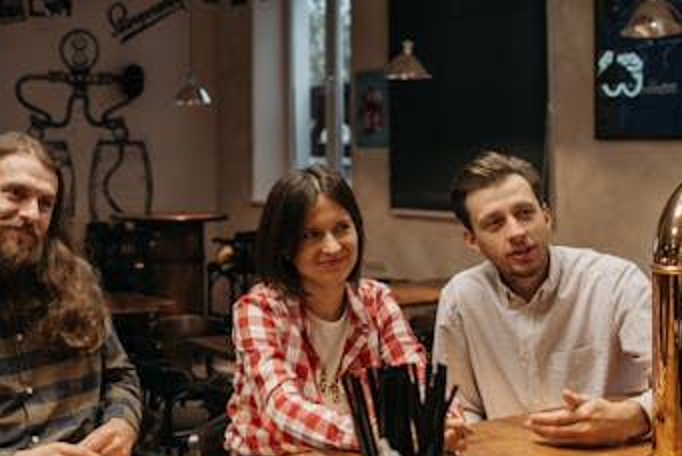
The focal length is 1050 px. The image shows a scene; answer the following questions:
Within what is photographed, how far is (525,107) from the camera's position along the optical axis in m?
7.36

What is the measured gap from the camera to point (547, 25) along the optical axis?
23.5ft

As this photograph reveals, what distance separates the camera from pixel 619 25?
6690 mm

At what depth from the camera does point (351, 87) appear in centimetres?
900

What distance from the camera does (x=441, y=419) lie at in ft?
4.21

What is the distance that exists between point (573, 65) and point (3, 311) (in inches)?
212

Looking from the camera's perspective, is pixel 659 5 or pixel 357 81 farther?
pixel 357 81

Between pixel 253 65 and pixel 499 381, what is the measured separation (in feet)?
25.8

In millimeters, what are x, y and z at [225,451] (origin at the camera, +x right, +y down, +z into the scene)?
(-268, 509, 2426)

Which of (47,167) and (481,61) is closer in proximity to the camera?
(47,167)

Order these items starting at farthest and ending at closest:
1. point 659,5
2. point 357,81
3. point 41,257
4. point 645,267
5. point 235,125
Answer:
1. point 235,125
2. point 357,81
3. point 645,267
4. point 659,5
5. point 41,257

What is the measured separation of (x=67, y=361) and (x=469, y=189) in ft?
3.46

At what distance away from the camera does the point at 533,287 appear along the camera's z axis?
8.92 feet

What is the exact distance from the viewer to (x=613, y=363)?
2694 millimetres

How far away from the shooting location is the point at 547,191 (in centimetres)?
720

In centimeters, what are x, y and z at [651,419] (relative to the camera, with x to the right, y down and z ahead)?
(53, 33, 194)

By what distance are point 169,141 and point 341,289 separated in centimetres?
843

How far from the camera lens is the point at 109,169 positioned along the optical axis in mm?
10306

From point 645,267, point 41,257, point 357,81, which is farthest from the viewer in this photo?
point 357,81

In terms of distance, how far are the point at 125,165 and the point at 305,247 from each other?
8.32 m

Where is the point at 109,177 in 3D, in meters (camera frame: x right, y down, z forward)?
(-2.32, -0.50, 10.30)

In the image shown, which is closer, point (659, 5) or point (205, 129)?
point (659, 5)

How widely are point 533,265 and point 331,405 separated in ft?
2.10
